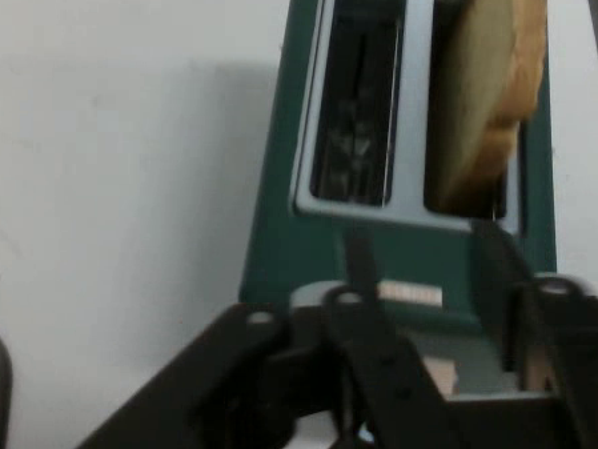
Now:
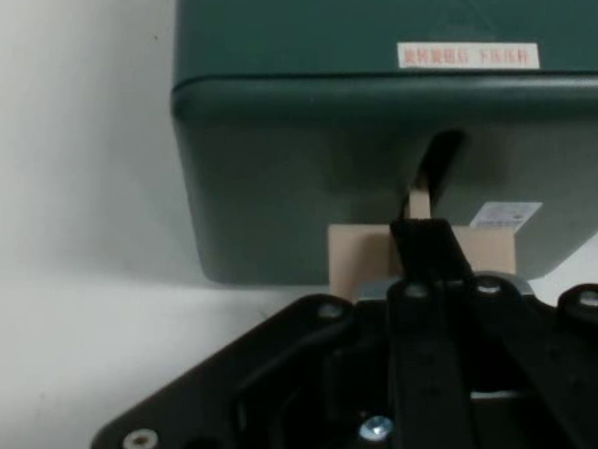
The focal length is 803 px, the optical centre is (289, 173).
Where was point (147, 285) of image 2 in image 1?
hidden
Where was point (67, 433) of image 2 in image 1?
out of view
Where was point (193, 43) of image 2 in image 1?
[256, 268]
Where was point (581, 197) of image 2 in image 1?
[487, 377]
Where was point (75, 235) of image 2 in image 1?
[165, 351]
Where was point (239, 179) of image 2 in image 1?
hidden
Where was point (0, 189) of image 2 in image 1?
[119, 313]
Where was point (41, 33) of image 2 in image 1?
[159, 203]
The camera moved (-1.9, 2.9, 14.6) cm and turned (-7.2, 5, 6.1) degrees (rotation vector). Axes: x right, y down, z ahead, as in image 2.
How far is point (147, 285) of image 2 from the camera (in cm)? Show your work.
Same point in image 1: hidden, so can't triangulate
Depth by eye ~ 32.2 cm
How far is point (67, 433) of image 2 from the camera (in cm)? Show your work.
Same point in image 1: out of view, so can't triangulate
Depth by eye ~ 29.9 cm
